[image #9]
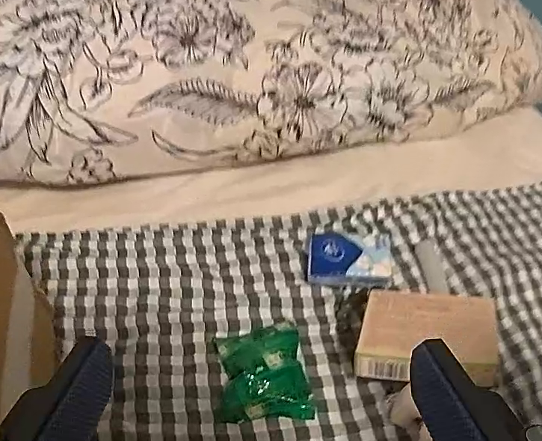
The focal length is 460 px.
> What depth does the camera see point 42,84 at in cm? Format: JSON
{"value_cm": 40.8}
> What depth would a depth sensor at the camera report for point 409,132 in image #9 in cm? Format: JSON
{"value_cm": 56.5}
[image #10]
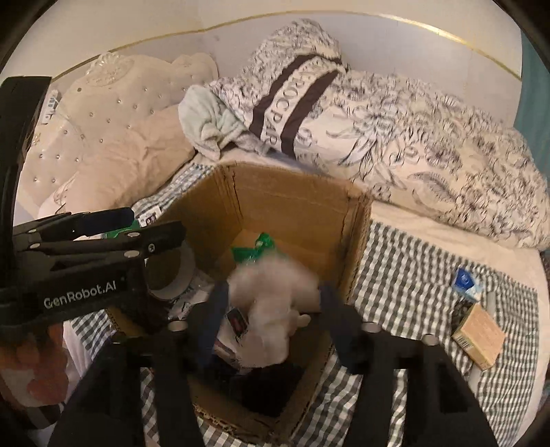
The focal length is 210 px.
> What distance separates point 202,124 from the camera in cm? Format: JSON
{"value_cm": 56.2}
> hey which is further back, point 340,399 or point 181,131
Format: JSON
{"value": "point 181,131"}
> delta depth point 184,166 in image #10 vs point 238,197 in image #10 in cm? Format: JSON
{"value_cm": 23.1}
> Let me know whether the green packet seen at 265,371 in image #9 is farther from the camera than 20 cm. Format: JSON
{"value": true}
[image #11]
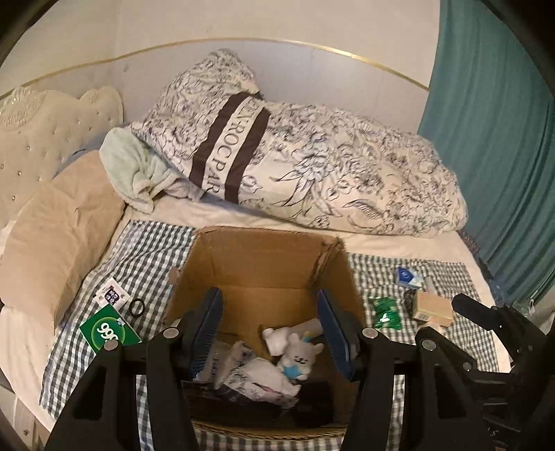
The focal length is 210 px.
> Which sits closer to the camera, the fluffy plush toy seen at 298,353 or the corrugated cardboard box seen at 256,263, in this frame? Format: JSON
{"value": "fluffy plush toy"}
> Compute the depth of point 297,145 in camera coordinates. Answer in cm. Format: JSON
{"value_cm": 49.8}
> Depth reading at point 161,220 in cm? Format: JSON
{"value_cm": 53.7}
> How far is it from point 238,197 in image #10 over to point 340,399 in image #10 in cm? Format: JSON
{"value_cm": 34.9}
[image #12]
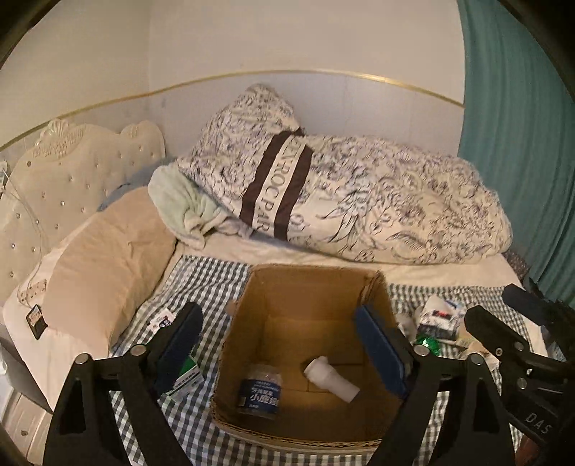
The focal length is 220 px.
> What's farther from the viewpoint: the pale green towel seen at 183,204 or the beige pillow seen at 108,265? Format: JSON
{"value": "pale green towel"}
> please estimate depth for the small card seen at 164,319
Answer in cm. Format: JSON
{"value_cm": 42.2}
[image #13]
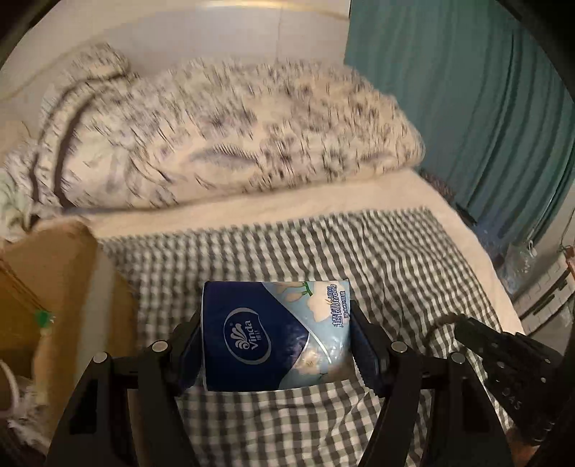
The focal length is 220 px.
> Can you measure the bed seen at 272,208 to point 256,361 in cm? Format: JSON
{"value_cm": 34.3}
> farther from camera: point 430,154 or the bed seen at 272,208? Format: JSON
{"value": "point 430,154"}
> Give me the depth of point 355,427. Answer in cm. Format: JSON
{"value_cm": 17.2}
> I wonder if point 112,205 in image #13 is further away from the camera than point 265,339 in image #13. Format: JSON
{"value": true}
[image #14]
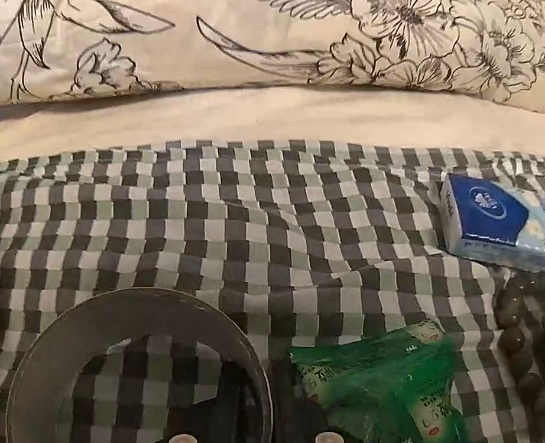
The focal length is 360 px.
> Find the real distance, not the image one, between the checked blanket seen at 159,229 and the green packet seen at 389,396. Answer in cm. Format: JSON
{"value_cm": 12.1}
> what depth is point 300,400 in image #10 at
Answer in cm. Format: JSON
{"value_cm": 11.3}
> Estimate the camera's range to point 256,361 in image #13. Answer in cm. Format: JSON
{"value_cm": 8.5}
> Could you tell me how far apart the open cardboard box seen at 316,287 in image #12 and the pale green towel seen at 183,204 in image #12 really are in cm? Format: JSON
{"value_cm": 47.0}
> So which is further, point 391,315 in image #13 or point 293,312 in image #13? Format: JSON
{"value": "point 391,315 in image #13"}
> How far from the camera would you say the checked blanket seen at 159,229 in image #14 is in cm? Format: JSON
{"value_cm": 16.4}
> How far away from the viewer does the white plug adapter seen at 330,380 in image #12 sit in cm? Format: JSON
{"value_cm": 30.5}
